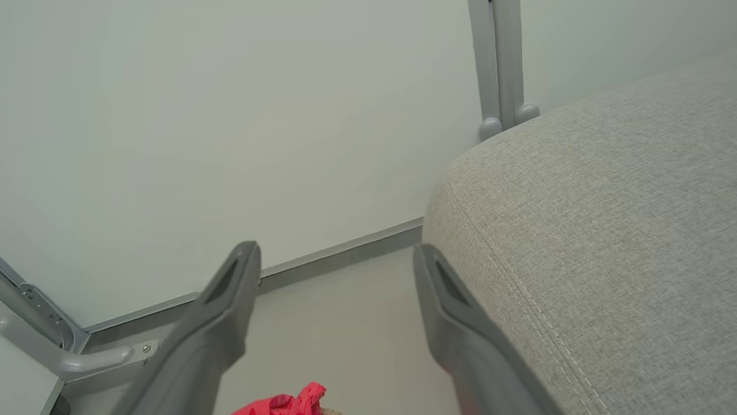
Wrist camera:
From the camera's viewpoint, is pixel (574, 321) closer in than pixel (21, 183)? Return a boolean. True
What is the distance between the camera and pixel (138, 157)? Around 62.4 cm.
pixel (142, 58) vs pixel (686, 163), which is further away Pixel (142, 58).
Tell me the distance from the viewpoint to pixel (420, 159). Around 73.0 cm.
What depth does the camera see pixel (253, 177) at? Around 68.5 cm.
